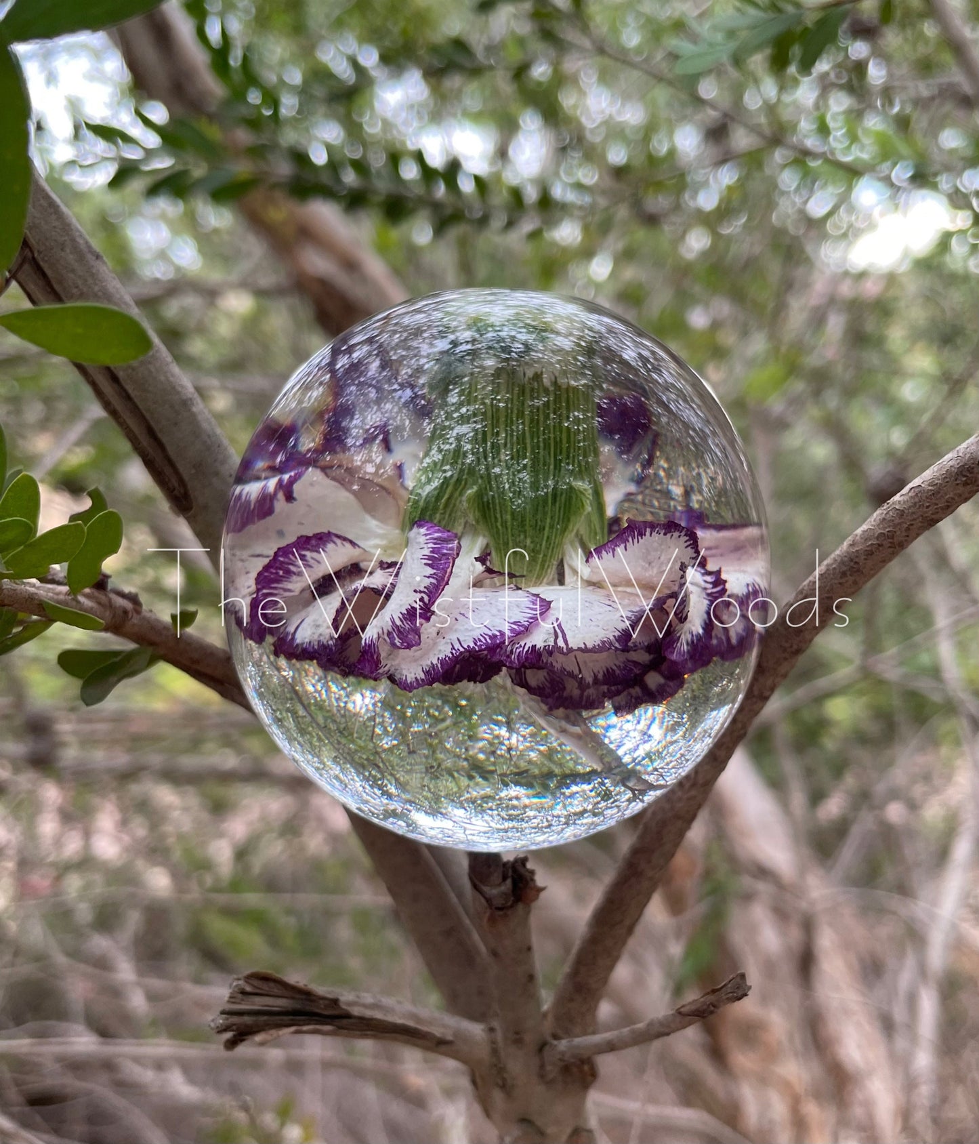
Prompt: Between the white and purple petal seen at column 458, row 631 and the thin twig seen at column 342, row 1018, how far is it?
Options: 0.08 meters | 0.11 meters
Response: 0.08 meters

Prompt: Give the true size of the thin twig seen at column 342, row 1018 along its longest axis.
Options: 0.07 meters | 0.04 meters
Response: 0.04 meters

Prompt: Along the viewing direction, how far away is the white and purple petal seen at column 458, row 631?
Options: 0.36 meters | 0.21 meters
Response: 0.21 meters

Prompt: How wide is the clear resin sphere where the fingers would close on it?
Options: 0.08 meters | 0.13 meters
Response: 0.08 meters

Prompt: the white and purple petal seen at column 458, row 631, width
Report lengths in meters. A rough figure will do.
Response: 0.02 meters

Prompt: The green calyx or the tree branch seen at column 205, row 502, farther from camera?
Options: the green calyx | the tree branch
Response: the tree branch

